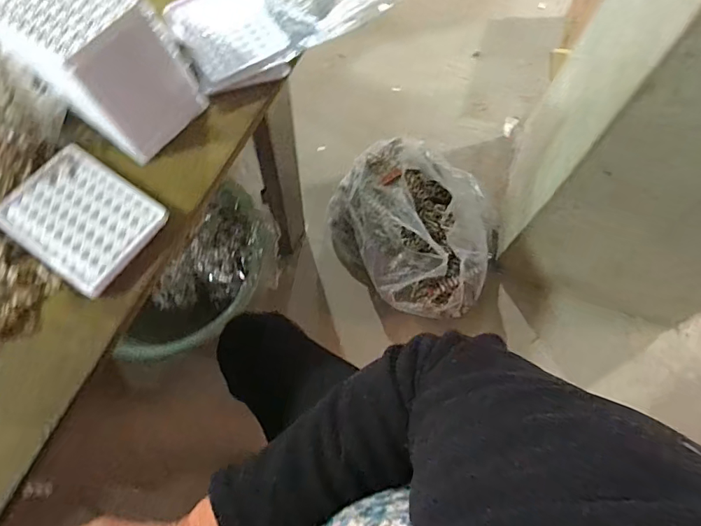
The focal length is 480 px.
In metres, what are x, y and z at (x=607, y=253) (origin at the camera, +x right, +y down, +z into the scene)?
(0.511, -0.022, 0.978)

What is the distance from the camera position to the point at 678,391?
118.2 centimetres

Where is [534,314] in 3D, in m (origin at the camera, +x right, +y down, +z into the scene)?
(0.434, 0.118, 1.164)

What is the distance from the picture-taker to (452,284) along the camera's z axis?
1.069m

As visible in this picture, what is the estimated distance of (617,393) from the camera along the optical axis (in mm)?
1174

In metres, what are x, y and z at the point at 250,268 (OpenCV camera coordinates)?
(-0.213, 0.009, 0.998)

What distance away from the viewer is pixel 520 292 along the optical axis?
1.155 m

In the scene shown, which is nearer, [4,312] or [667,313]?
[4,312]

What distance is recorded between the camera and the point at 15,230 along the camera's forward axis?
0.416 metres

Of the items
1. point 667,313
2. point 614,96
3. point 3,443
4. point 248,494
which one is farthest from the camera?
point 667,313

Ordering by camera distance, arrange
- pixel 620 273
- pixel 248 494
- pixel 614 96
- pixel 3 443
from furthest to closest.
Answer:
pixel 620 273 → pixel 614 96 → pixel 3 443 → pixel 248 494

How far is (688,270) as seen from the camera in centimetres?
96.3

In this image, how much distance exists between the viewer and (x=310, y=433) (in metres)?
0.331

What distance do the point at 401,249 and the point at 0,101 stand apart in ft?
2.747

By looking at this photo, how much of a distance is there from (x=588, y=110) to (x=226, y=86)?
2.101ft

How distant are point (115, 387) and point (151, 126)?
2.656 feet

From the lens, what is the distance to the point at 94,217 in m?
0.423

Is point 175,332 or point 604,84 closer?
point 604,84

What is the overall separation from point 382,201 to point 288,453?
2.781 ft

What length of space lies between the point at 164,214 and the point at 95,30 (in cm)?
16.1

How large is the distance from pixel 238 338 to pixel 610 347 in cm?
89.2

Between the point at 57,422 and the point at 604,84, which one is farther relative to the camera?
the point at 604,84

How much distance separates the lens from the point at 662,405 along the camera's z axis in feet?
3.854
